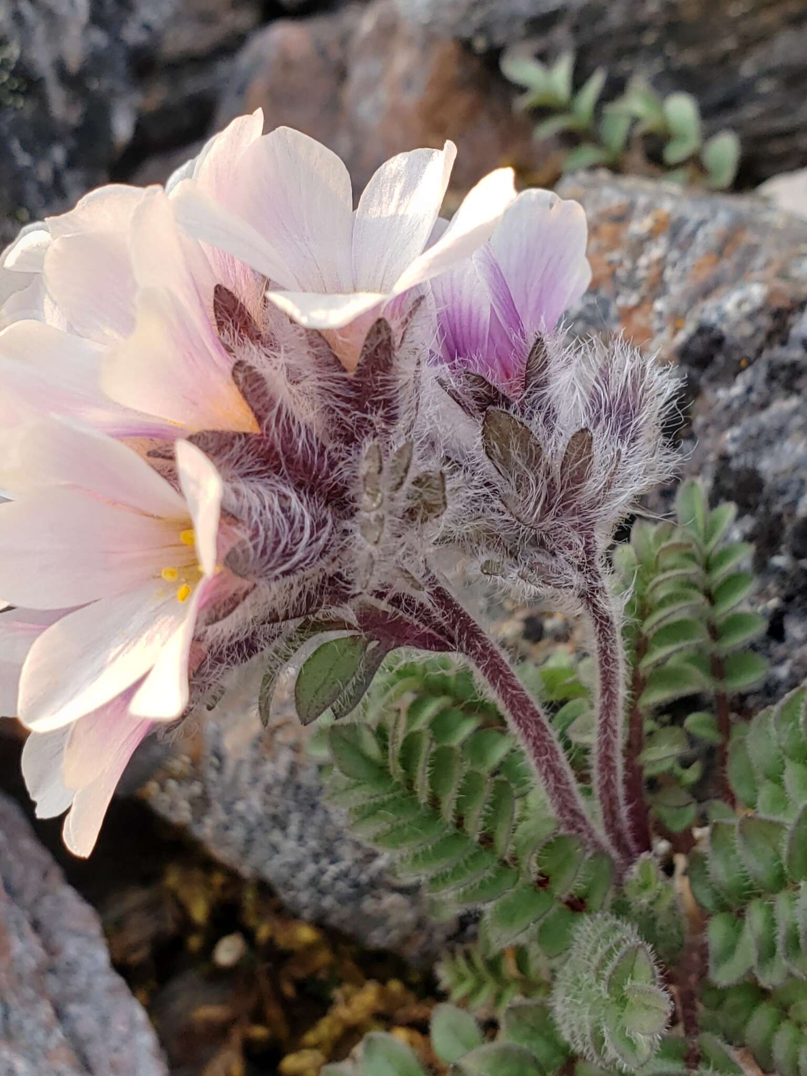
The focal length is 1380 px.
the hairy stem at (x=608, y=709) - width ... 0.1 inches
grip width for the reddish purple stem at (x=520, y=716) ... 0.1 inches
the pink-veined petal at (x=97, y=655) tip-to-tip length ... 0.5 inches
the pale pink flower at (x=323, y=226) actual length ... 0.9 inches
3D dist the reddish purple stem at (x=520, y=716) to the pink-veined petal at (x=97, y=655) ... 1.6 inches
